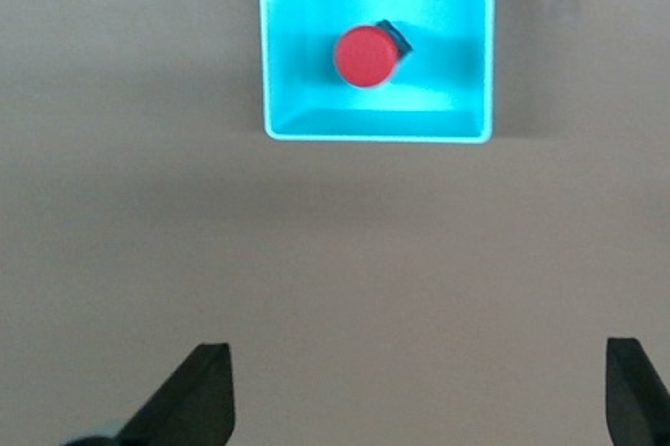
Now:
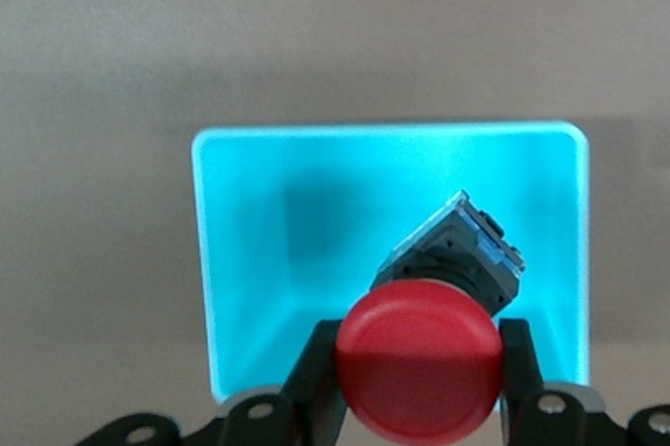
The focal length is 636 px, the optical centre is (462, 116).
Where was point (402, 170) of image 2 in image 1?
[385, 16]
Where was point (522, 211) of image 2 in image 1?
[461, 45]
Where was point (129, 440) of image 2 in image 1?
on the gripper
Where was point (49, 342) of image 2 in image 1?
[144, 129]
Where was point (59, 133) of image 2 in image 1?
out of view
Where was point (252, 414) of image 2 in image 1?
on the gripper
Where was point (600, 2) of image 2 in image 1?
out of view
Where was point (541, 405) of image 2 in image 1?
on the gripper
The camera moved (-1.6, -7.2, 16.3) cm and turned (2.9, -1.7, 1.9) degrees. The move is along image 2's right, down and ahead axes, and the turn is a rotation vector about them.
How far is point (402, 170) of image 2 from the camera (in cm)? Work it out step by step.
Same point in image 1: (385, 16)
Lens distortion: small
Corrected for the turn = (385, 16) rotated by (-2.9, 1.7, -1.9) degrees = (402, 51)
Shift in y = 51 - 170 = -119 px
Pixels from centre = 51 - 116 = -65 px
Depth = (focal length · move down - pixels from centre · move ahead) / shift = (636 · (-7.2) - (-65) · 16.3) / (-119) = (-4579.2 - (-1059.5)) / (-119) = -3519.7 / (-119) = 29.6 cm
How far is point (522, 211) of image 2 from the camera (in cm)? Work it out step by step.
Same point in image 1: (461, 45)
Lens distortion: small
Corrected for the turn = (461, 45) rotated by (-2.9, 1.7, -1.9) degrees = (478, 77)
Shift in y = 77 - 211 = -134 px
Pixels from centre = 77 - 116 = -39 px
Depth = (focal length · move down - pixels from centre · move ahead) / shift = (636 · (-7.2) - (-39) · 16.3) / (-134) = (-4579.2 - (-635.7)) / (-134) = -3943.5 / (-134) = 29.4 cm
